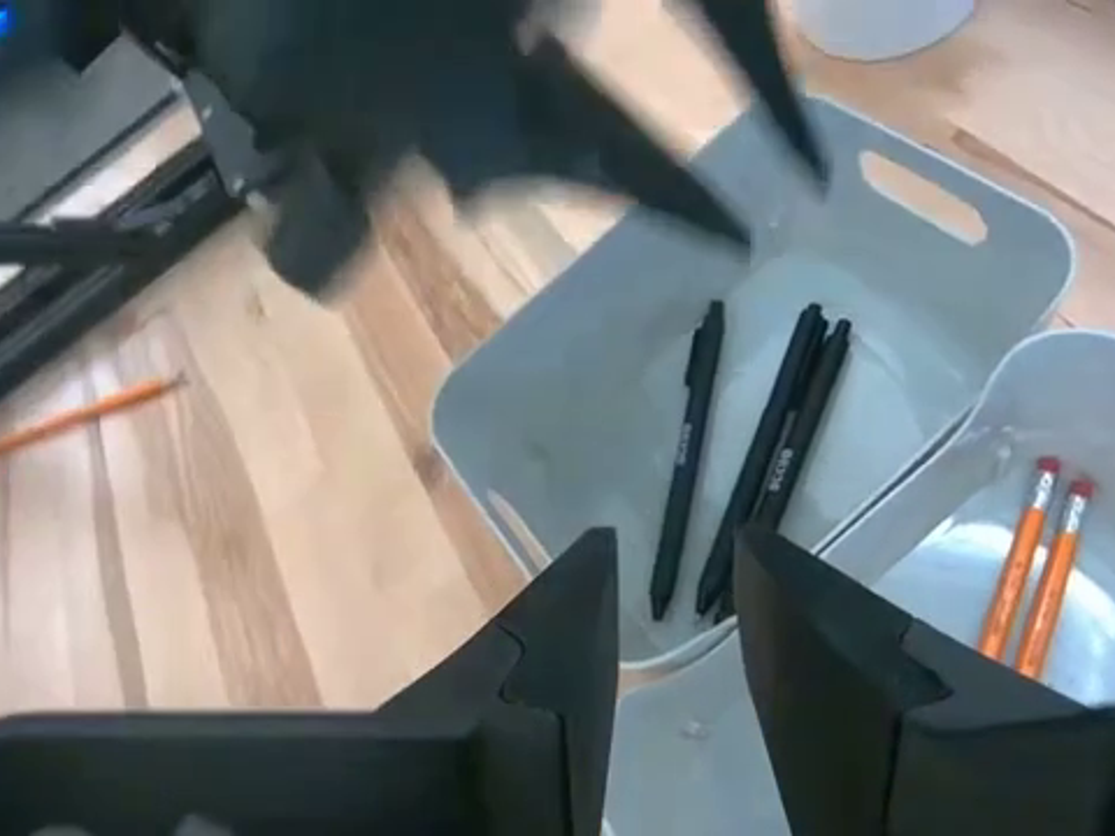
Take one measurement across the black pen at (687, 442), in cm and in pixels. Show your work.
True size ≈ 14.2 cm
Edges: (656, 619), (713, 304)
Size in the image = √((713 − 656)² + (619 − 304)²) = 320 px
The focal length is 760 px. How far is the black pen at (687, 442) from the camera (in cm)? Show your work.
Depth = focal length × true size ÷ size in the image = 760 × 14.2 ÷ 320 = 33.7 cm
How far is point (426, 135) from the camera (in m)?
0.165
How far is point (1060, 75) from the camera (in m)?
0.342
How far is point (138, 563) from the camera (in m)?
0.422
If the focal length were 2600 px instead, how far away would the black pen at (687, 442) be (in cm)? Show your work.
Depth = focal length × true size ÷ size in the image = 2600 × 14.2 ÷ 320 = 115.4 cm
